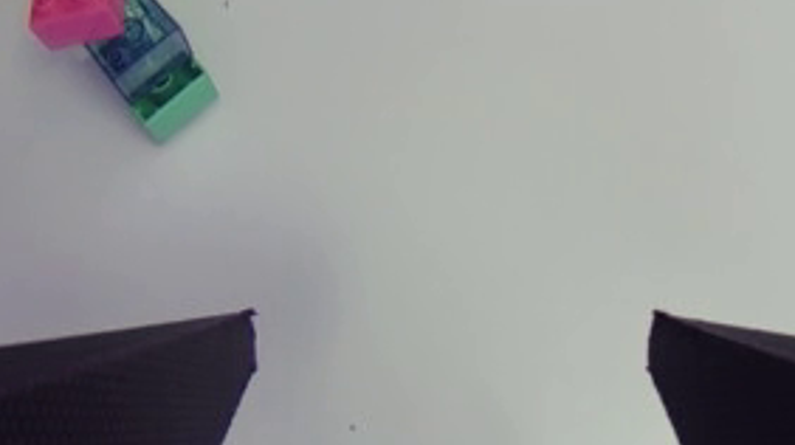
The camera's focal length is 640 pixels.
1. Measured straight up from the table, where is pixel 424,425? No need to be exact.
0 mm
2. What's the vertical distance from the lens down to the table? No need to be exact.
227 mm
